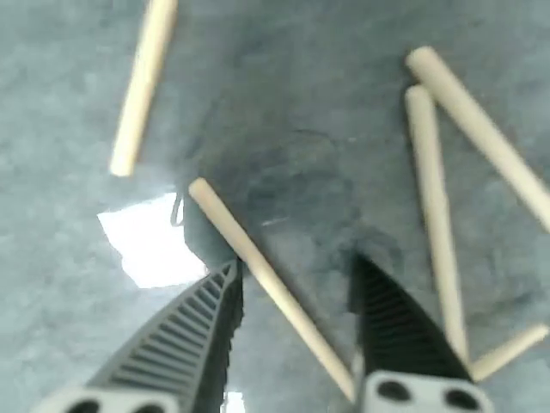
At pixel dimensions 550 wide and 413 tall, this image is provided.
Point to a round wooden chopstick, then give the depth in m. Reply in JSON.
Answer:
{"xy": [271, 285], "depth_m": 0.122}

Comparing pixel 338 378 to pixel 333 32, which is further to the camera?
pixel 338 378

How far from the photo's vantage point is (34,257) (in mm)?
118

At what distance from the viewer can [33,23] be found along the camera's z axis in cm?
9.2

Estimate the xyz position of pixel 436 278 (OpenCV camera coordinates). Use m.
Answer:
(0.051, 0.022, 0.122)

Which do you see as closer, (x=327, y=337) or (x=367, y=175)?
(x=367, y=175)

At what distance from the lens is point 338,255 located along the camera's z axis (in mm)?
121

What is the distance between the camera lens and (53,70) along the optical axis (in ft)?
0.316

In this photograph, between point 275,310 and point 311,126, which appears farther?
point 275,310

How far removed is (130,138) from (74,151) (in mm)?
17

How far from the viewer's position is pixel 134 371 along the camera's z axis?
0.266 feet

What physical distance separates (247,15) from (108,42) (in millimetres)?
34

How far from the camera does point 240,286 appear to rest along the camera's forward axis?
117 millimetres

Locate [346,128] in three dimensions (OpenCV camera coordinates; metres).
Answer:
(0.020, -0.021, 0.104)

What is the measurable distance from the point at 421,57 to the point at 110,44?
75 millimetres

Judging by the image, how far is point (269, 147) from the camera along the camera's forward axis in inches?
4.16

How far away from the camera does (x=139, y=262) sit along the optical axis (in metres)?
0.120
